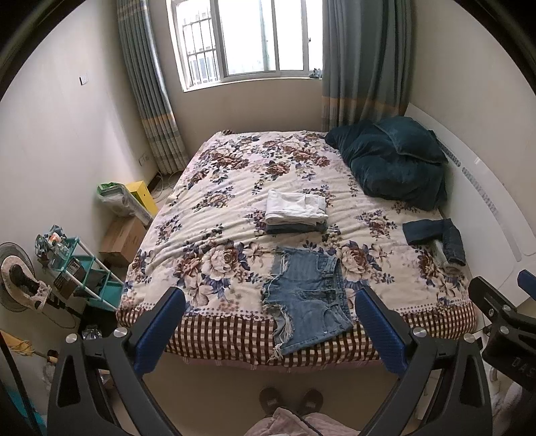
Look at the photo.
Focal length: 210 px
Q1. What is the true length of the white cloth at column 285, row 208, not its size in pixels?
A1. roughly 29.4 centimetres

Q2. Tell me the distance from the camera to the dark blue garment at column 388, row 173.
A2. roughly 104.4 centimetres

